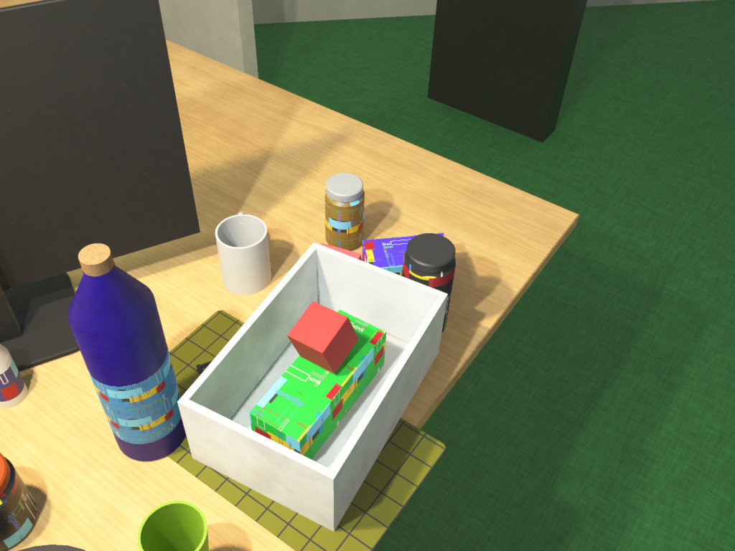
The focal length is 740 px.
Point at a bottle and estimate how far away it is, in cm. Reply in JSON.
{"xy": [126, 356], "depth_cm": 76.3}
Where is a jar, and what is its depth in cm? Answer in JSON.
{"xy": [344, 211], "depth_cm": 111.3}
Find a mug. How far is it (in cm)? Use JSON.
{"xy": [244, 261], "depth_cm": 105.6}
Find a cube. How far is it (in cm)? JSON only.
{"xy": [323, 336], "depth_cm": 87.5}
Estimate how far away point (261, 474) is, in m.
0.841
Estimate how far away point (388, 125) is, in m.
2.746
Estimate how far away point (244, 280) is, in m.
1.082
